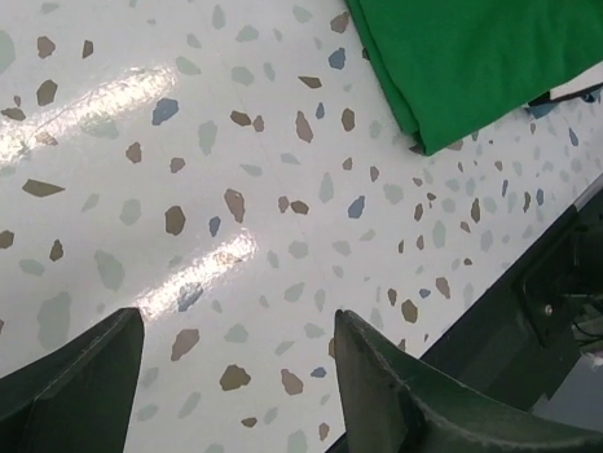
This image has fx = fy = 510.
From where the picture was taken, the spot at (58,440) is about 3 inches away.
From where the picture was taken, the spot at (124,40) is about 10 inches away.
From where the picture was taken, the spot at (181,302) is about 11 inches away.
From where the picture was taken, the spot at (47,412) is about 3 inches away.
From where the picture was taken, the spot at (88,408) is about 4 inches away.
